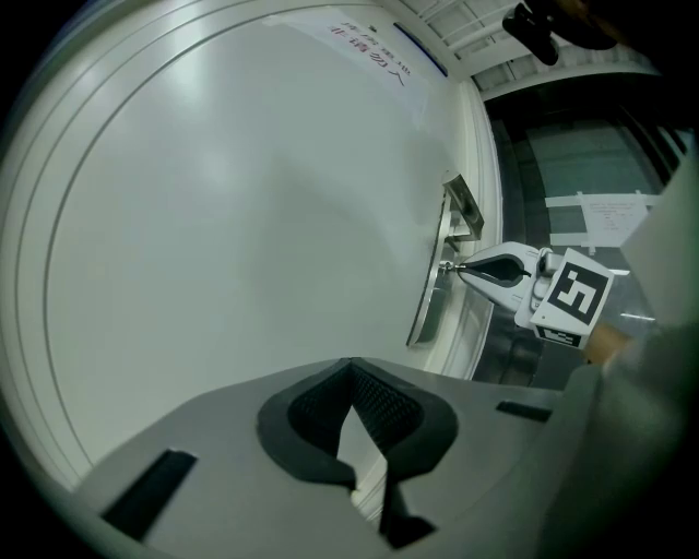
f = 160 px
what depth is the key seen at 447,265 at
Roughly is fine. ~25 centimetres
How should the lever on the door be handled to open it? Grip it and turn gently
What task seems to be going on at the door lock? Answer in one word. Unlocking
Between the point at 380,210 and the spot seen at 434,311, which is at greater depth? the spot seen at 434,311
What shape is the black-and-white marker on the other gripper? Roughly square
